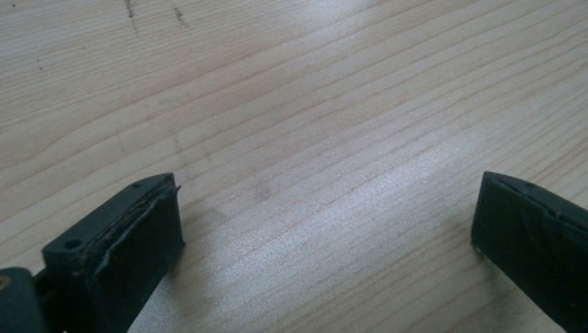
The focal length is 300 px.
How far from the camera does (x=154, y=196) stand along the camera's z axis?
2.95 inches

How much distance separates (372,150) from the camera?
0.11m

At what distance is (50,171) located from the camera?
110 millimetres

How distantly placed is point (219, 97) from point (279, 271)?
0.07 meters

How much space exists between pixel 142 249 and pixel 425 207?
0.09 metres

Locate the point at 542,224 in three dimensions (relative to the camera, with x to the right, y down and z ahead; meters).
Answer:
(0.054, 0.012, 0.065)

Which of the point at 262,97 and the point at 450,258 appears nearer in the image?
the point at 450,258

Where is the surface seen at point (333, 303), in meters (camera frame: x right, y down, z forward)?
(0.012, 0.041, 0.091)

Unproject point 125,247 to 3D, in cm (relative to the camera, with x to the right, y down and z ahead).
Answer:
(-3.6, 1.7, 6.3)

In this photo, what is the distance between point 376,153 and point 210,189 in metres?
0.06

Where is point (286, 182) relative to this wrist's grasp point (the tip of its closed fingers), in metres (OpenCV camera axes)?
(-0.012, -0.002, -0.006)

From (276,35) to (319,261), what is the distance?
0.334 ft

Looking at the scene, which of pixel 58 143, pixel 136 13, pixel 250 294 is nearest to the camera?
pixel 250 294

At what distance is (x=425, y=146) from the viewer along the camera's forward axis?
4.46 inches

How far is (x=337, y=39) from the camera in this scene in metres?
0.14

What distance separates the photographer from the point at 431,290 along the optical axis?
92 mm

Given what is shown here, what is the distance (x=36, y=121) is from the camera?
12.0cm

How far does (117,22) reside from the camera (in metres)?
0.14

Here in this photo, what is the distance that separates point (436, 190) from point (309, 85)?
0.210 feet

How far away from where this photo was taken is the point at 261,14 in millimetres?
145

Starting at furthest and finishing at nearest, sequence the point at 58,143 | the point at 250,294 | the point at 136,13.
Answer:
the point at 136,13
the point at 58,143
the point at 250,294

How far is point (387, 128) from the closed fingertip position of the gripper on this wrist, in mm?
35

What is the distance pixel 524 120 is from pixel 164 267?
0.456 ft

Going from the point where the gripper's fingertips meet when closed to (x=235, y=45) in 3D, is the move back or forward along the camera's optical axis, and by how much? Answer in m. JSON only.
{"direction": "forward", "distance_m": 0.023}

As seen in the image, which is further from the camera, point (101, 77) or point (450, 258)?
point (101, 77)

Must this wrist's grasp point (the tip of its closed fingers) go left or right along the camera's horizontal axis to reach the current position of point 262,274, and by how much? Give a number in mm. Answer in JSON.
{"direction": "left", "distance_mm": 20}
